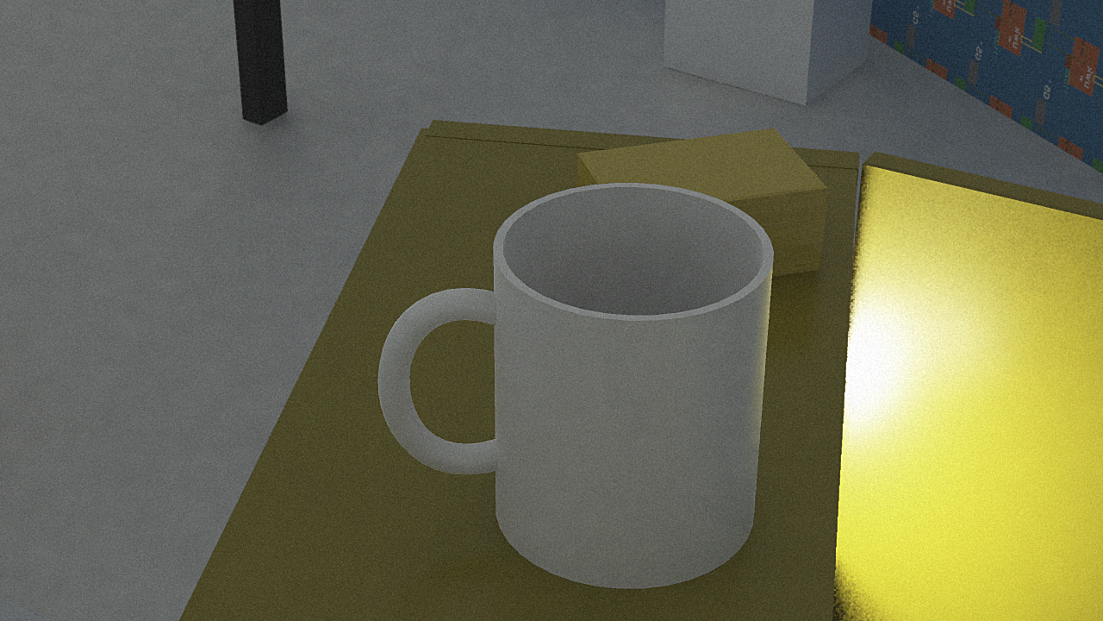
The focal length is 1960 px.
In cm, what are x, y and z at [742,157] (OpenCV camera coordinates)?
(7.6, -6.1, 78.7)

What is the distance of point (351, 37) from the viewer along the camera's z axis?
13.973 feet

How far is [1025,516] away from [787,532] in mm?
310

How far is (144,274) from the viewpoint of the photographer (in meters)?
3.38

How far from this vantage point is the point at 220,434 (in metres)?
2.97

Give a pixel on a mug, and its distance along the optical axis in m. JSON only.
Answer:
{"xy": [612, 395], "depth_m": 0.578}

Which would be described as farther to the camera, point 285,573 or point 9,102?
point 9,102

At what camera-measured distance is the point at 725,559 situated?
0.63 m

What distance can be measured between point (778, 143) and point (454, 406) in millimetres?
189

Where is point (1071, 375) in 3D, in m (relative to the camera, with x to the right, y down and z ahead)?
(0.230, 0.029, 0.868)

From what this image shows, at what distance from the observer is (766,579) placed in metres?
0.62

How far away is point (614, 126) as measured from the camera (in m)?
3.89

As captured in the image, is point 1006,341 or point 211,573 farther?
point 1006,341

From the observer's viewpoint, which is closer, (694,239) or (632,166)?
(694,239)

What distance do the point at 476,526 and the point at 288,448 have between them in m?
0.08

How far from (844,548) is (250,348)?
2.30 m

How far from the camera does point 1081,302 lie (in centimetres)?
84.9

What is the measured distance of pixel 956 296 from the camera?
87.7cm
